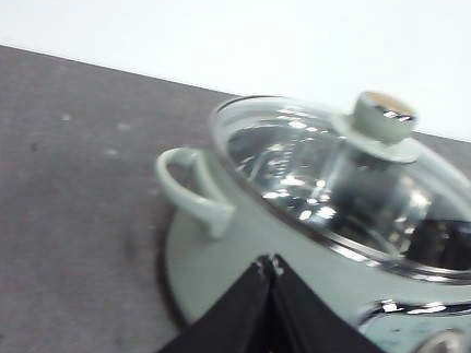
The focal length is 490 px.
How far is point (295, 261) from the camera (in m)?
0.29
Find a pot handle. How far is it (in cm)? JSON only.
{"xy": [211, 209], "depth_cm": 30.3}
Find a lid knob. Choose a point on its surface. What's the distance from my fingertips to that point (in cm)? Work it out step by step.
Where the fingertips would meet: pixel (268, 271), depth ≈ 13.3 cm
Lid knob: pixel (384, 118), depth ≈ 33.9 cm
Forward = object depth − fingertip depth = 33.9 − 13.3 = 20.6 cm
Right of the fingertips ≈ 7.9 cm
Down from the fingertips ≈ -6.3 cm
Distance = √(forward² + right² + down²) = √(20.6² + 7.9² + (-6.3)²) = 22.9 cm
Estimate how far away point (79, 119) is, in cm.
60.5
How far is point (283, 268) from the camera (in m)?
0.12
